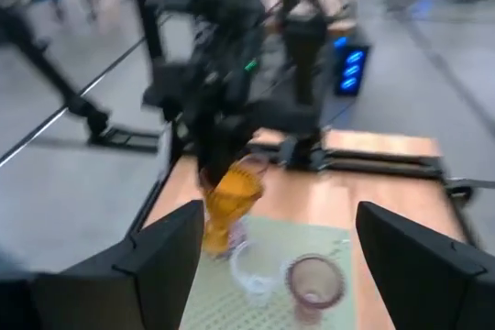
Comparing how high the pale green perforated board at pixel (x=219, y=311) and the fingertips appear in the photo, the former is lower.
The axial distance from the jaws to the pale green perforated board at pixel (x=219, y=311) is 21 cm.
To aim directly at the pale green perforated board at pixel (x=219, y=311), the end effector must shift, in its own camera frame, down.
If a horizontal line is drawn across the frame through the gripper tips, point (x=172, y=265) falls below it.
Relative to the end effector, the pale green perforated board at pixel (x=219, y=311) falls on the left.
